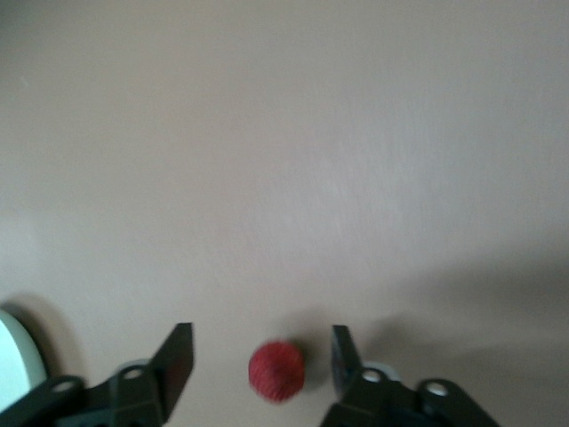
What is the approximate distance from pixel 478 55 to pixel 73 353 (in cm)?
38.4

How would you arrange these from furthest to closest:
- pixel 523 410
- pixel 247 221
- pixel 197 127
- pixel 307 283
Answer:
pixel 197 127 > pixel 247 221 > pixel 307 283 > pixel 523 410

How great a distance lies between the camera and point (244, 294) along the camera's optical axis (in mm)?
230

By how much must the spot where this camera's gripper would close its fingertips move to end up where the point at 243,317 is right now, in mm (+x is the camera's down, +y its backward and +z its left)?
(8, -66, 18)

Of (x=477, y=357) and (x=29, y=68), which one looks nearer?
(x=477, y=357)

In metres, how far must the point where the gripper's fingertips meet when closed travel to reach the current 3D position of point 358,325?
0.06

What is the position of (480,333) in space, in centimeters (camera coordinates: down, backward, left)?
(5.8, -16.7, -9.5)

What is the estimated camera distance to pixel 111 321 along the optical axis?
28.9 cm

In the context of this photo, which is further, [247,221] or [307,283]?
[247,221]

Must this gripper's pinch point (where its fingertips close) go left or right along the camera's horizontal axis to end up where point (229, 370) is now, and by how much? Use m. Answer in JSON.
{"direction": "left", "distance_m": 0.028}

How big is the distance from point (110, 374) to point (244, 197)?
19.7 centimetres

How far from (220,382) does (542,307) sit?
19.7 centimetres

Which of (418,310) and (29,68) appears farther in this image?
(29,68)

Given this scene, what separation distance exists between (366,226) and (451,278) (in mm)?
51

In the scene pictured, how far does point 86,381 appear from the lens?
302 millimetres

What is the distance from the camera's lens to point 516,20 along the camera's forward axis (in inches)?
6.44

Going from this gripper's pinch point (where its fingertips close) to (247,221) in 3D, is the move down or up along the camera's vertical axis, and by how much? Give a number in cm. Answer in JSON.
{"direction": "up", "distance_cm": 5.6}

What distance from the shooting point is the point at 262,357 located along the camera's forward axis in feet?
0.62

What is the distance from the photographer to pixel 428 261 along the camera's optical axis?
17.9 centimetres

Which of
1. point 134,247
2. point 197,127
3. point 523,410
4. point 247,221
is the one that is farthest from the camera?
point 134,247

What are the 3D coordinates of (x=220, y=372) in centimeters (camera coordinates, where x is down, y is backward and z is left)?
(10.9, -23.6, 4.6)

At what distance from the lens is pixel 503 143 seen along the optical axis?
165mm

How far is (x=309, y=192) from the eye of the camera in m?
0.21

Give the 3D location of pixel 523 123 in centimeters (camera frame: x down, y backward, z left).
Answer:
(-4.3, -16.1, -11.2)

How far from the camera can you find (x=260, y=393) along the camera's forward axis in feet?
0.61

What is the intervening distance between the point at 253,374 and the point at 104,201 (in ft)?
0.67
